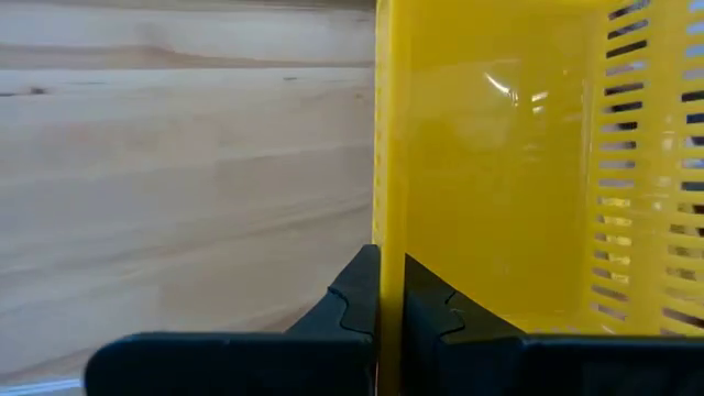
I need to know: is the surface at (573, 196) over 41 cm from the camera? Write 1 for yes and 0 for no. 0
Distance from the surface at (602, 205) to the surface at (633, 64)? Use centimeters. approx. 7 cm
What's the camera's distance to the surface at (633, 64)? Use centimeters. approx. 18 cm
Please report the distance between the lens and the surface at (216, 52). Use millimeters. approx. 327 mm
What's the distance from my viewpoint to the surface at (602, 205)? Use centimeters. approx. 19 cm
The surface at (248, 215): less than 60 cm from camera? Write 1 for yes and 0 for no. 1
